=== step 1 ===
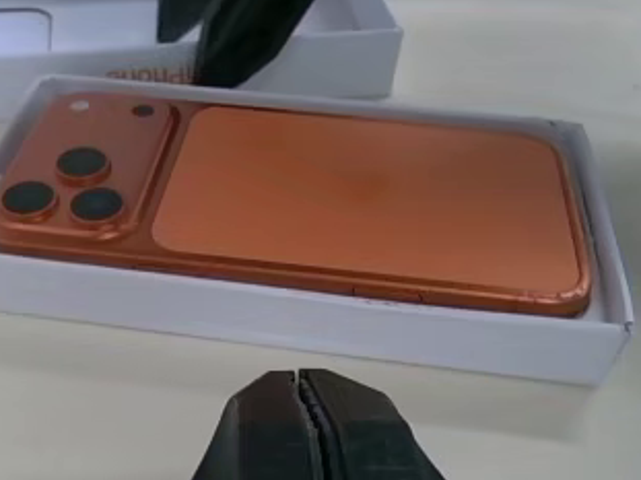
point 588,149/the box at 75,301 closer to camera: the box at 75,301
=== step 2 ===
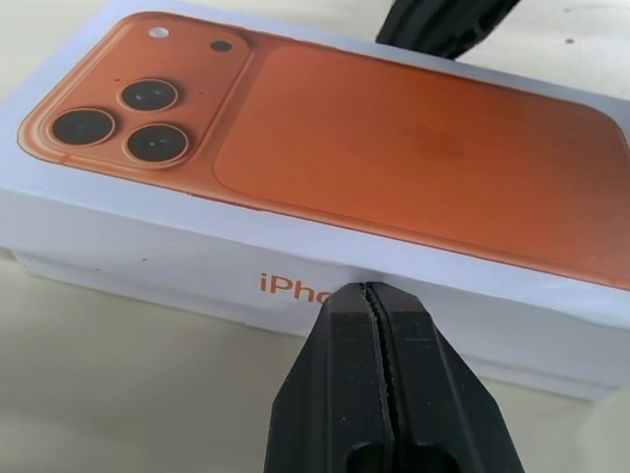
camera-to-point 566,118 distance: 5 in
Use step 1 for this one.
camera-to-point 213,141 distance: 9 in
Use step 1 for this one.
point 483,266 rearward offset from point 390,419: 5 in
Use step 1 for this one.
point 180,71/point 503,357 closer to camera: point 503,357
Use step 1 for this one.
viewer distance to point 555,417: 8 in
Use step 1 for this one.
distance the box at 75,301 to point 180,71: 4 in
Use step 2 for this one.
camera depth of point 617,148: 5 in
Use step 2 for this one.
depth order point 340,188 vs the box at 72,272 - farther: the box at 72,272
